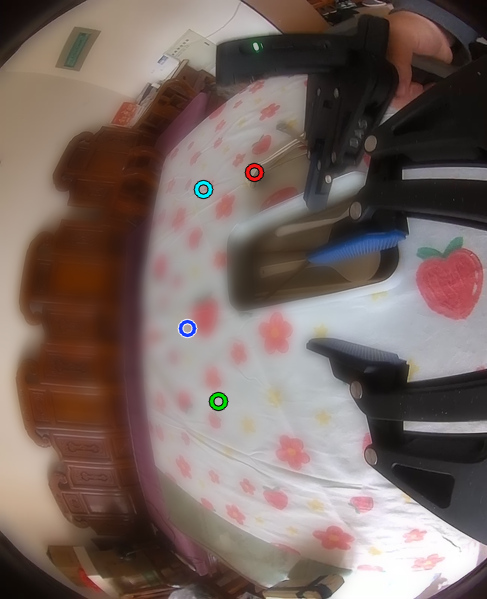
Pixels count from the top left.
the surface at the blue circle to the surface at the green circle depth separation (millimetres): 80
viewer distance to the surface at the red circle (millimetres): 350
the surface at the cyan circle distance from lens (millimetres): 476
